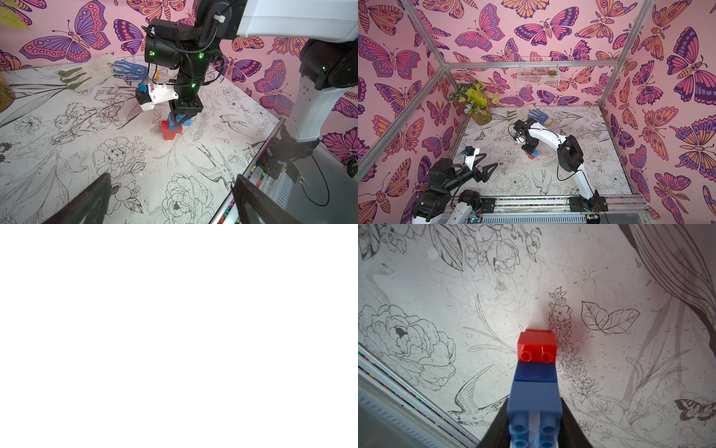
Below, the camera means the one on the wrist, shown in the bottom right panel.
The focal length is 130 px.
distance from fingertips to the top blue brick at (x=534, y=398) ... 2.2 cm
